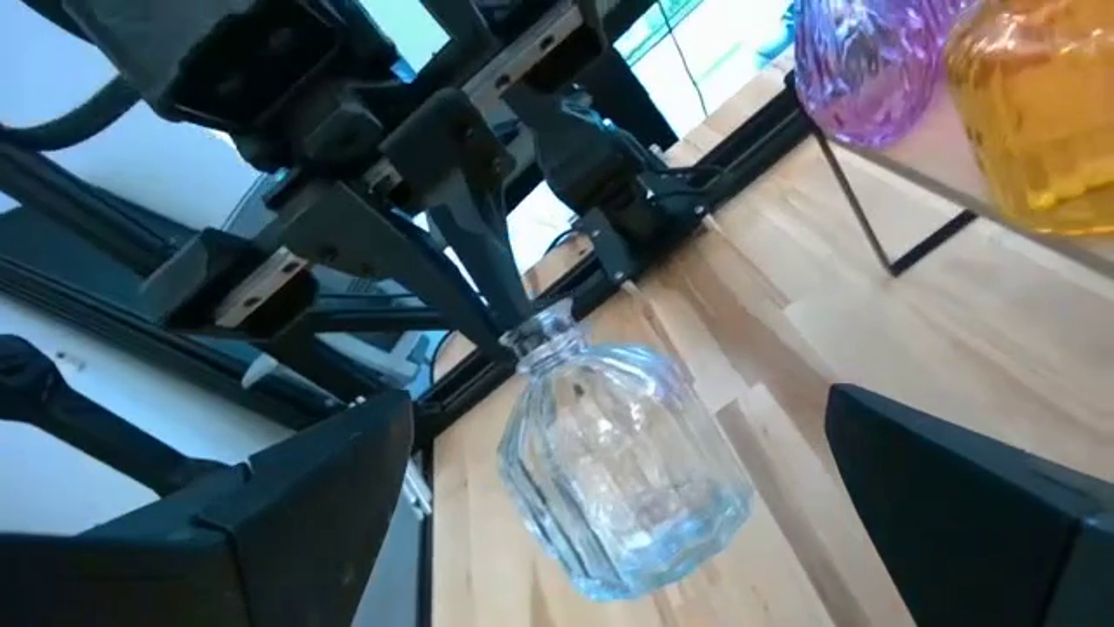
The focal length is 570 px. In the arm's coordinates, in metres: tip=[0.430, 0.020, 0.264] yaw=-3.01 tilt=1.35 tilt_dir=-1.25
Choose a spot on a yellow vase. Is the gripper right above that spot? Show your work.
Yellow vase: pixel (1031, 46)
Spot straight below the gripper: below the picture
Offset right in the picture ≈ 0.122 m
Offset up in the picture ≈ 0.095 m
Picture right, in the arm's axes = (cos(yaw), sin(yaw)) = (cos(-3.01), sin(-3.01)) = (-0.991, -0.131)
Picture up, in the arm's axes = (-sin(yaw), cos(yaw)) = (0.131, -0.991)
Move = offset right × picture right + offset up × picture up = 0.122 × (-0.991, -0.131) + 0.095 × (0.131, -0.991) = (-0.108, -0.110) m
New position = tip + move = (0.430, 0.020) + (-0.108, -0.110) = (0.322, -0.090) m
Length of the move = √((-0.108)² + (-0.110)²) = 0.154 m
Lined up (within 0.02 m)? 0.154 ≥ 0.02, so no
